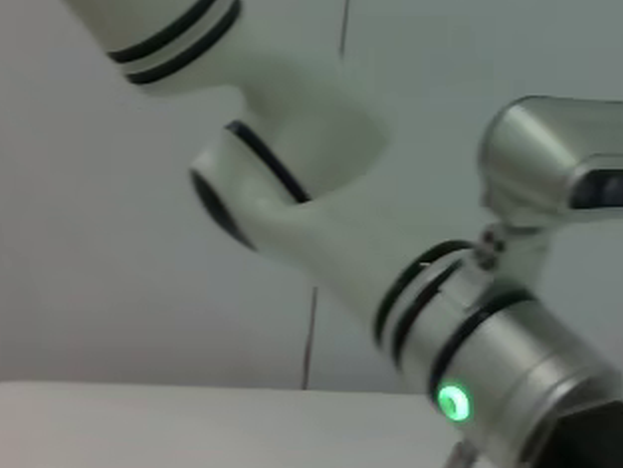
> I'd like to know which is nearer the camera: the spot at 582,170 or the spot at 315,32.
the spot at 582,170
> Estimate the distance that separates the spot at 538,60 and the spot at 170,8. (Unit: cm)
38.3 cm
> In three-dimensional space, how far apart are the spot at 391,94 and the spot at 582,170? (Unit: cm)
38.0 cm
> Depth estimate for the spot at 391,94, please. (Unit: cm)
79.3 cm
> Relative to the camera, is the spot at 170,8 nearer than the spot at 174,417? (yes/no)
yes
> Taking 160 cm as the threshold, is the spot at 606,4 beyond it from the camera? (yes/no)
no
